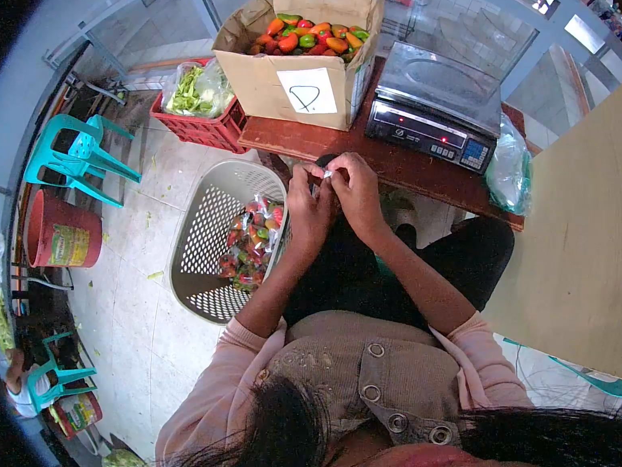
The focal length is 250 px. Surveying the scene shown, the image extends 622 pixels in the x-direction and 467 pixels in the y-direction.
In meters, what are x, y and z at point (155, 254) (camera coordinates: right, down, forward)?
(-0.838, 0.113, 1.128)

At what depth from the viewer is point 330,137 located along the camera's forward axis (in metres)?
0.613

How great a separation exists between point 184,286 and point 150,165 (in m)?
1.002

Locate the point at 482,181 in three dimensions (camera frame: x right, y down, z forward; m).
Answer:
(0.454, -0.141, 0.535)

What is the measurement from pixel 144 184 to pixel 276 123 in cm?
107.5

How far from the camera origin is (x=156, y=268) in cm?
111.5

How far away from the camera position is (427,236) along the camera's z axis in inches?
35.94

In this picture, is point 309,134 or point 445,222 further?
point 445,222

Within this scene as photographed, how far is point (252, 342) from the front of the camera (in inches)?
13.93

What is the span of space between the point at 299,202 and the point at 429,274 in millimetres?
220

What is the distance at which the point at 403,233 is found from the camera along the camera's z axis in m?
0.939

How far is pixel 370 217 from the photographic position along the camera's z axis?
0.341 m

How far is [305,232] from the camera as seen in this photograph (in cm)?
36.5

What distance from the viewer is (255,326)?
373 millimetres

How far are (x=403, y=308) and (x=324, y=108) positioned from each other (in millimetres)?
455

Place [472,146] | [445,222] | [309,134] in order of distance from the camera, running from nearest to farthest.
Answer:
[472,146] → [309,134] → [445,222]

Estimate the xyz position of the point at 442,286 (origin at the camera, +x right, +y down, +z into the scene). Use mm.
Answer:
(195, 81, 325)

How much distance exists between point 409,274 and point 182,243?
0.640 metres

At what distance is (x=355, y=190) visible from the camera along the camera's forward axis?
13.39 inches

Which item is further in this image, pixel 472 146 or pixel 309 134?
pixel 309 134

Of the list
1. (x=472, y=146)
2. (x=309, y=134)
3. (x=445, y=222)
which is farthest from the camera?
(x=445, y=222)

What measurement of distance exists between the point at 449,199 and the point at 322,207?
1.301ft
